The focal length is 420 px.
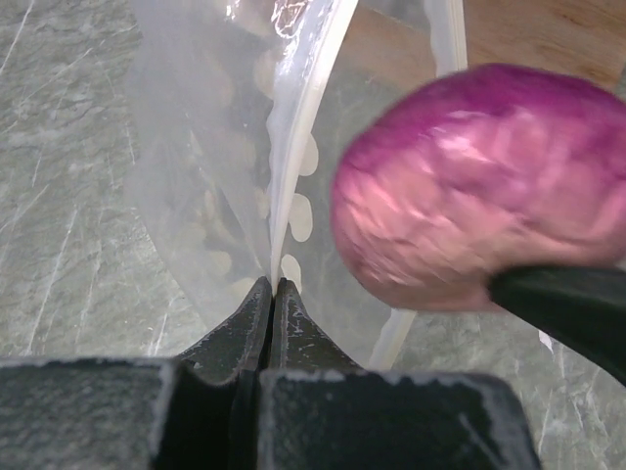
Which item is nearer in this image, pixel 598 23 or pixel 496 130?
pixel 496 130

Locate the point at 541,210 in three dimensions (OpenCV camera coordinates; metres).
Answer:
(0.042, -0.005, 0.078)

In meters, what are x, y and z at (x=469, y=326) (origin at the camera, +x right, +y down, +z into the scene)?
(0.129, 0.076, 0.353)

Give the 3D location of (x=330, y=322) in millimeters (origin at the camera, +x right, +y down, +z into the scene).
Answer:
(14, 73, 351)

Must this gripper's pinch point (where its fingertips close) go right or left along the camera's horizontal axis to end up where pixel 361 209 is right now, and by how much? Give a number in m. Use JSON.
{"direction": "right", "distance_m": 0.023}

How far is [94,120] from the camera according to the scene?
40.2 cm

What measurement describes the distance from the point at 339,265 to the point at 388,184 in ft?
0.916

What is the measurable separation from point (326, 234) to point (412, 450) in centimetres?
34.4

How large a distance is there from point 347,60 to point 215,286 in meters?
0.254

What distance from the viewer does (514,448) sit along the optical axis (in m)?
0.031

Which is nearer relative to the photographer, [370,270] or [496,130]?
[496,130]

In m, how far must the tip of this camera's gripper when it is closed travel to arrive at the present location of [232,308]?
0.212

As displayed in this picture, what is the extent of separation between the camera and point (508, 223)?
0.080 m

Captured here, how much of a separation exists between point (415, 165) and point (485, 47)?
1.332 ft

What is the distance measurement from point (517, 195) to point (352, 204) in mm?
33

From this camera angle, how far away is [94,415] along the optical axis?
0.100ft

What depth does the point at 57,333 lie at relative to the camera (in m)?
0.342

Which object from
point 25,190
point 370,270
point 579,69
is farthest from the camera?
point 579,69

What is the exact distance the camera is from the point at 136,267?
0.360 meters

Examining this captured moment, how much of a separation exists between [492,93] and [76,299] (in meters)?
0.367

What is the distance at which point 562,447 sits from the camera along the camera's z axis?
1.073 feet

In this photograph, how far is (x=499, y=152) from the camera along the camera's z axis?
7.8cm

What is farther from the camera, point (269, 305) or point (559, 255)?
point (269, 305)

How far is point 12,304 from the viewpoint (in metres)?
0.348

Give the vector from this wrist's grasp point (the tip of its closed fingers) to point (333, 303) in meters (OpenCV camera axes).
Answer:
(0.029, 0.039, 0.207)

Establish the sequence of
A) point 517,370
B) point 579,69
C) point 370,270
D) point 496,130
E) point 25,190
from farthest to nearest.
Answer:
point 579,69, point 25,190, point 517,370, point 370,270, point 496,130

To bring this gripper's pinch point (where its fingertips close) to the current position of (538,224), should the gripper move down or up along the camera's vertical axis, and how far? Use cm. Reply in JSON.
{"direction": "up", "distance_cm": 2.0}
